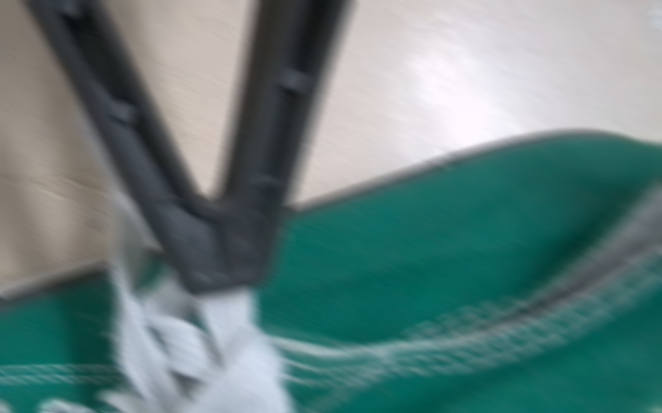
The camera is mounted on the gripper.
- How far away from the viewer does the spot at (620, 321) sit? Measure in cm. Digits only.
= 11.1
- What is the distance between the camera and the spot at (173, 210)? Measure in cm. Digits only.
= 7.9
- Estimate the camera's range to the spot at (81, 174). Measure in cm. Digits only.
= 15.0
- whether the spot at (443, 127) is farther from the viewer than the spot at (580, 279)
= yep
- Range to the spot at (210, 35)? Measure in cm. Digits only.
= 16.7
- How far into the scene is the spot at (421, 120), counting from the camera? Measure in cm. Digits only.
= 16.9
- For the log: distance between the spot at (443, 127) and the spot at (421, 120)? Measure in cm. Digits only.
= 0.6
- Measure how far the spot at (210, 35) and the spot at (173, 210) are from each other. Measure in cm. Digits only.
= 10.3
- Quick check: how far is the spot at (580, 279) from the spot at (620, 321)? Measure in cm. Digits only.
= 0.9
